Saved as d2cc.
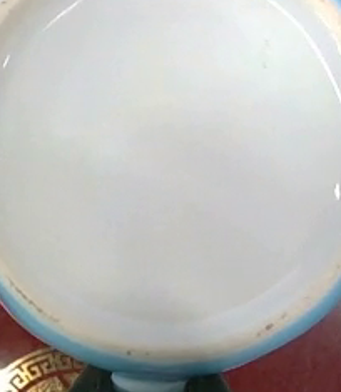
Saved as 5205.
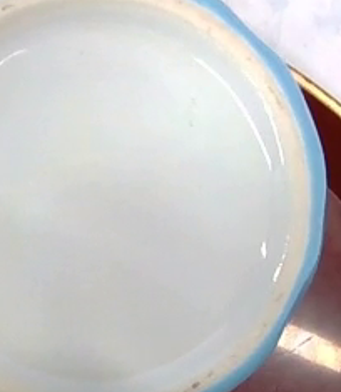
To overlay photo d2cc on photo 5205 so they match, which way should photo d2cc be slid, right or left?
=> left
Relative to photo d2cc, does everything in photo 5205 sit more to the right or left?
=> left
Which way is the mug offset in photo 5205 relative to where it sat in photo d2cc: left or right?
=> left
